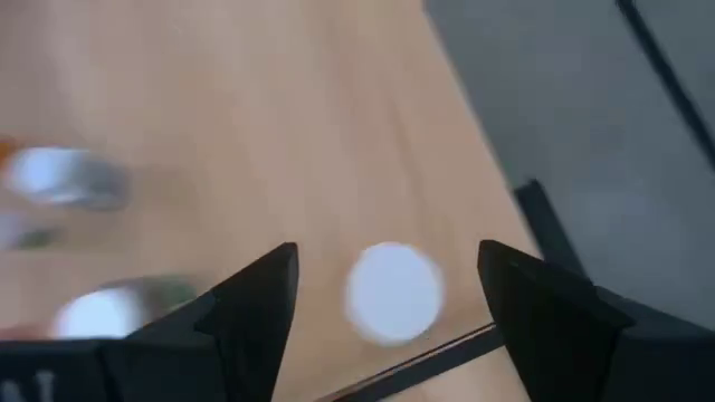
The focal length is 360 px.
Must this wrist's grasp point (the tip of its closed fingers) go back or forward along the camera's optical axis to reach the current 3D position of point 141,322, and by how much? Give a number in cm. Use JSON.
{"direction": "forward", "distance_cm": 13.9}

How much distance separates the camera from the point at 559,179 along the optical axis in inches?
44.14

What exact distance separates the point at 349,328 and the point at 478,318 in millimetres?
131

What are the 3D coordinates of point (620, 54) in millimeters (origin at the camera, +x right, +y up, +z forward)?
(885, 495, 1190)

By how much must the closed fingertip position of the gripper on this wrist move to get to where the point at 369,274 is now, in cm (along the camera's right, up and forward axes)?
(-0.4, -1.6, 6.5)

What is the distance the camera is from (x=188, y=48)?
0.415 m

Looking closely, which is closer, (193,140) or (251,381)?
(251,381)

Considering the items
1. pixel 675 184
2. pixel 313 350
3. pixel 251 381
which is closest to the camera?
pixel 251 381

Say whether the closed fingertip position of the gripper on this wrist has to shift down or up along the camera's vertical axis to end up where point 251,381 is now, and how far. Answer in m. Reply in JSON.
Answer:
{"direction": "down", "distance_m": 0.019}

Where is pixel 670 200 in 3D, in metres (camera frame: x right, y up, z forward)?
(0.979, 0.006, 1.106)

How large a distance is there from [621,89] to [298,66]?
4.017ft

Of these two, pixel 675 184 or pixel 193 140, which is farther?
pixel 675 184

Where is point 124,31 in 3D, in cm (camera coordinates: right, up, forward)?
(-27.1, 20.0, 41.8)

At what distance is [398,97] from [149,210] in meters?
0.296

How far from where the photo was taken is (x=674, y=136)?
1140mm

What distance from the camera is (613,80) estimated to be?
3.853ft

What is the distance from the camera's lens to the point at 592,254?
1.079 metres

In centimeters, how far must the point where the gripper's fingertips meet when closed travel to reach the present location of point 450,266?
28.1

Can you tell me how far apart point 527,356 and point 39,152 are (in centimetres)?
38.9

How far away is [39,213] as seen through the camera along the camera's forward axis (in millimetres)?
376

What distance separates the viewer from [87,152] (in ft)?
1.278

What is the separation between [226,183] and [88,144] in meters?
0.160

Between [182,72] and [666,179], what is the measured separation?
4.502ft

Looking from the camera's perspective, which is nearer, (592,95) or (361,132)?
(361,132)

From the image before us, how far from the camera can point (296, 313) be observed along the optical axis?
14.32 inches

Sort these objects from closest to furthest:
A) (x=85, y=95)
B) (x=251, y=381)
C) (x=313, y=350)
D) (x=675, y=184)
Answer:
(x=251, y=381), (x=313, y=350), (x=85, y=95), (x=675, y=184)

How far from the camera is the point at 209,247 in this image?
0.374 m
